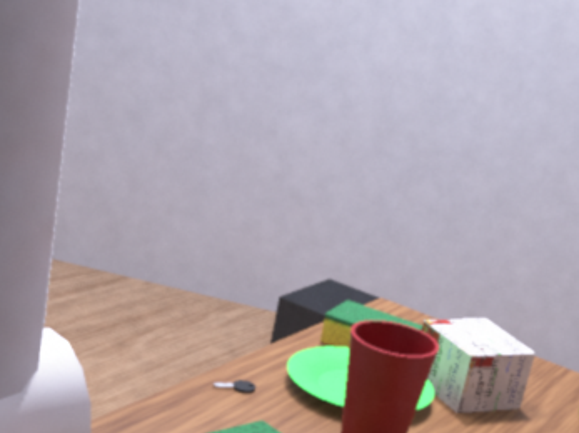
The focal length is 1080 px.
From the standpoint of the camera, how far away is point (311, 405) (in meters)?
1.002

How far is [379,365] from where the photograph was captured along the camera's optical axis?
879 mm

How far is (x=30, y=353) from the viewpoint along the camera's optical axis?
1.615 feet

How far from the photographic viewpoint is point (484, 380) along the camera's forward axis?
1.041 metres

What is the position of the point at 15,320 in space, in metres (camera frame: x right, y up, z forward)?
(-0.116, -0.045, 0.479)

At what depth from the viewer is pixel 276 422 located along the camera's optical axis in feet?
3.140

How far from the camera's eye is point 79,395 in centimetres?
50.8

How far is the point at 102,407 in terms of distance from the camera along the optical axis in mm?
2884

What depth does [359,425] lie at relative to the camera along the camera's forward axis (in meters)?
0.904
